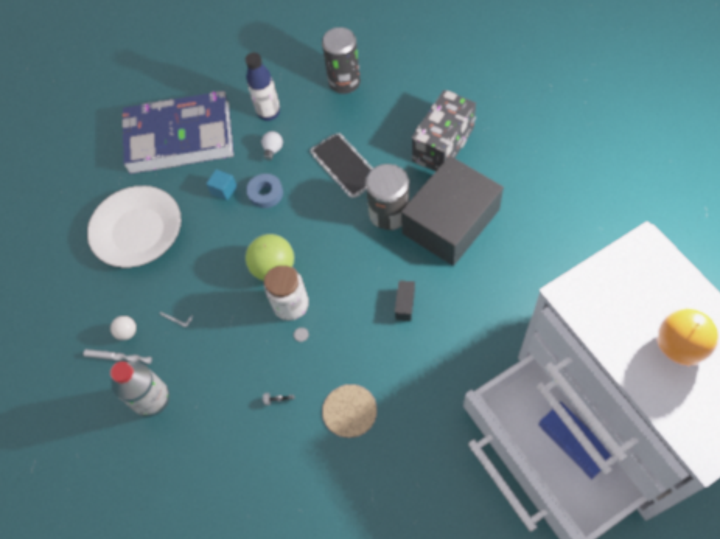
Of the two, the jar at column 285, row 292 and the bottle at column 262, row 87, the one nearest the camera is the jar.
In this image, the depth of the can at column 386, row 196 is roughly 4.1 feet.
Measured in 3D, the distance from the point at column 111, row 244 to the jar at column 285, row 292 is 1.3 feet.
